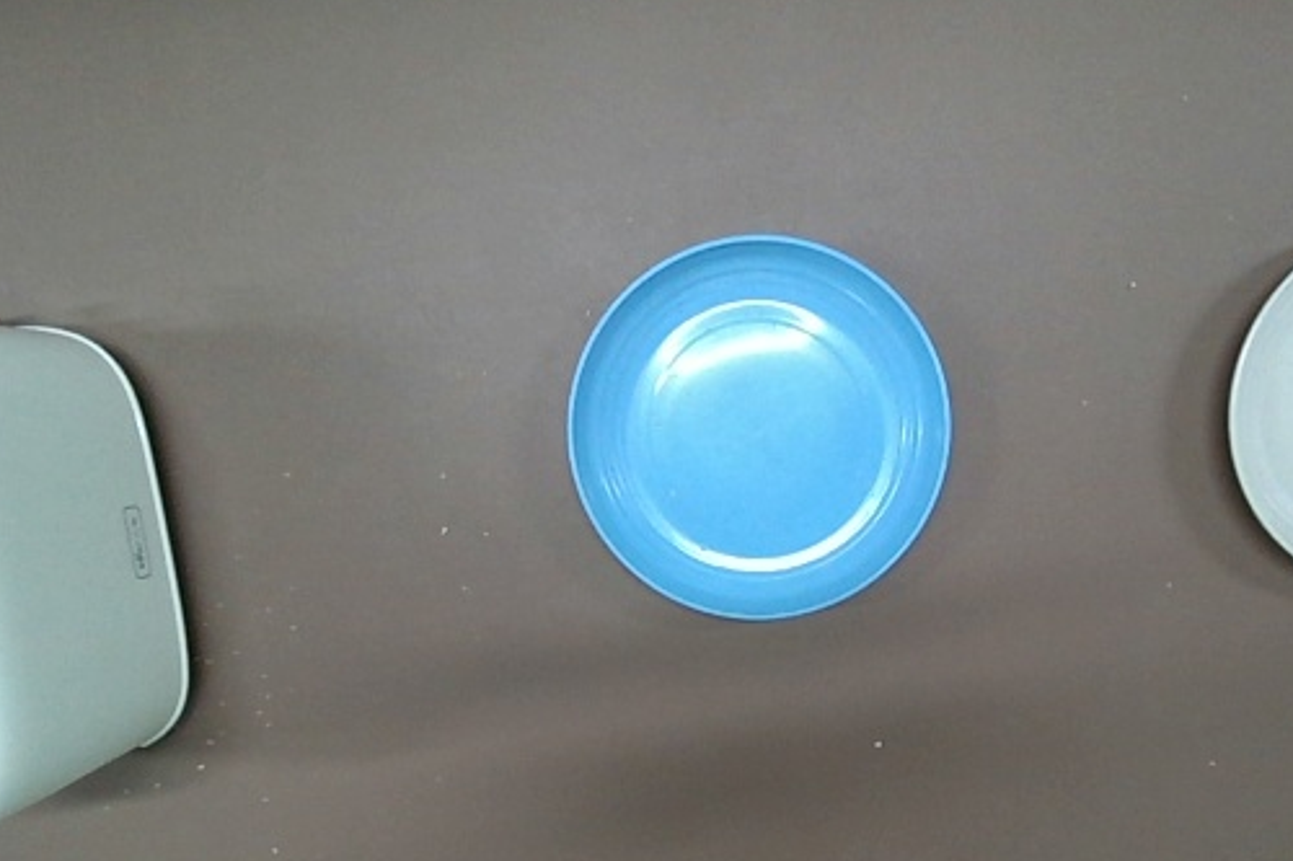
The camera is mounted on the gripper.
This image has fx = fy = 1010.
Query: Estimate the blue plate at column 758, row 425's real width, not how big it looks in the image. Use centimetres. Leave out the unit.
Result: 19.8
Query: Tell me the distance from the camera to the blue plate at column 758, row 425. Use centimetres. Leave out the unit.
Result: 53.8
